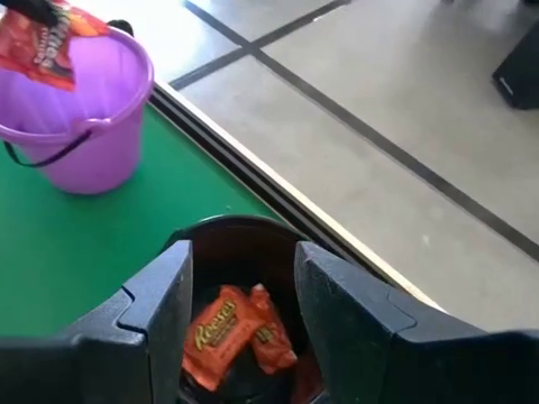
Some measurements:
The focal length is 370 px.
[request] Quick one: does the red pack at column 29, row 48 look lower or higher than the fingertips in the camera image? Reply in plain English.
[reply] In the camera image, the red pack at column 29, row 48 appears higher than the fingertips.
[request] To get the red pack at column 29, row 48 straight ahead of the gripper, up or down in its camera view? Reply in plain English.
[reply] From the wrist cam's viewpoint, getting the tool on the red pack at column 29, row 48 means going up.
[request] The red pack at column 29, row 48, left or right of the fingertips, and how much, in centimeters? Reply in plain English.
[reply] The left-right offset of the red pack at column 29, row 48 with respect to the end effector is 16.5 centimeters to the left.
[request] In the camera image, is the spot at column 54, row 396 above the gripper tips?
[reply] No.
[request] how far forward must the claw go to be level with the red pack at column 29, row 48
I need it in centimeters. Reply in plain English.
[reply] Counting only the direction the gripper points, the red pack at column 29, row 48 is ahead of the jaw tips by 22.3 centimeters.
